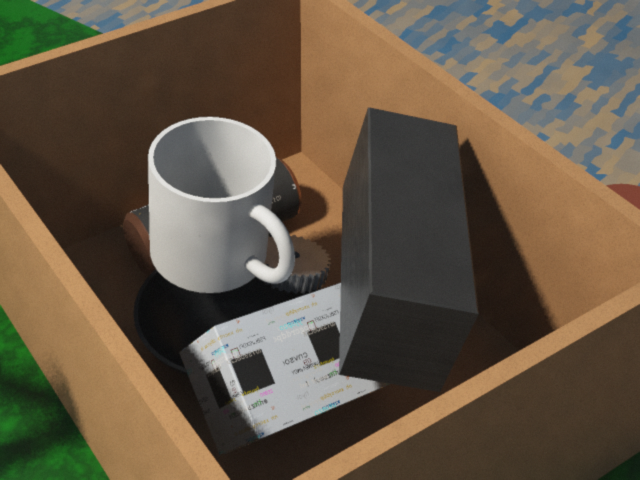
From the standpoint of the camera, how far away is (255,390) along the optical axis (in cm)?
58.5

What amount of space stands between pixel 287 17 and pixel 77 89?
0.179 m

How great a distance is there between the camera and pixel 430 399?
693 millimetres

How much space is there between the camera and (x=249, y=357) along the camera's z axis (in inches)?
23.25

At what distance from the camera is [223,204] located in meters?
0.621

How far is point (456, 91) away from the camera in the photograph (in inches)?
26.49

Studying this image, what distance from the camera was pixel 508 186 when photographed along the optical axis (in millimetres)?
663

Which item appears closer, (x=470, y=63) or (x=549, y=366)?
(x=549, y=366)

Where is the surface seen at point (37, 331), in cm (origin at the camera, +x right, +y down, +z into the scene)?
(-18.5, 6.0, 66.4)

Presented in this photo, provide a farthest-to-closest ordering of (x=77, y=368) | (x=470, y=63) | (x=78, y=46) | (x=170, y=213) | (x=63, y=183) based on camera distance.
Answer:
(x=470, y=63) > (x=63, y=183) > (x=78, y=46) > (x=170, y=213) > (x=77, y=368)

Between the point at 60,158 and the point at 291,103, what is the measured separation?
0.206 m

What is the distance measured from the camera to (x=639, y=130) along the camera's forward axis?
1.999 metres

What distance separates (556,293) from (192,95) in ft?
1.046

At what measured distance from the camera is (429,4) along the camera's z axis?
7.741 ft

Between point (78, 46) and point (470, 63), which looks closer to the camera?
point (78, 46)

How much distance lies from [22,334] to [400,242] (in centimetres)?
30.8

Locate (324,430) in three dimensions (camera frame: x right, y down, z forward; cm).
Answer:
(0.3, 12.6, 67.3)
